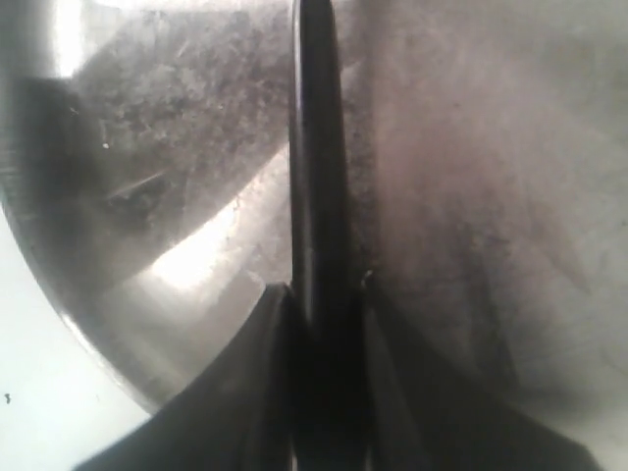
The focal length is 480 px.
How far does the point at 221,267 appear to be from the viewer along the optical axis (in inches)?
5.20

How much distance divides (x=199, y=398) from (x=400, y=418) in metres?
0.032

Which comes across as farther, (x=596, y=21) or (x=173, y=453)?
(x=596, y=21)

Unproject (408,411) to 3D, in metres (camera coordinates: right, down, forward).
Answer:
(0.014, 0.029, 0.072)

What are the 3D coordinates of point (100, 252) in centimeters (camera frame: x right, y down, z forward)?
(-6.1, 1.2, 14.0)

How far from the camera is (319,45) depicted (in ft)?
0.389

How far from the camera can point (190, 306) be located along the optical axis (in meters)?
0.133

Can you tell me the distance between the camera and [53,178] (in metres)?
0.146

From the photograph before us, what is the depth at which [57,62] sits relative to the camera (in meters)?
0.150

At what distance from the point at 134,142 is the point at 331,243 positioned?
0.072 meters

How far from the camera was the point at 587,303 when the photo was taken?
0.359 feet

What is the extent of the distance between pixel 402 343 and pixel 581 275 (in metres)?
0.048

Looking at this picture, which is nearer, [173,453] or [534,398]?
[173,453]

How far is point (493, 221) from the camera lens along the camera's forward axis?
116 millimetres

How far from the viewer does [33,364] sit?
0.155m

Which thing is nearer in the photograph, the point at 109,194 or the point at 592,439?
the point at 592,439

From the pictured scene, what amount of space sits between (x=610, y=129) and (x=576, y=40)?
22mm

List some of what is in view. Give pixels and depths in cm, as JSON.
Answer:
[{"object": "knife", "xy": [316, 148], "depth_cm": 11.2}]
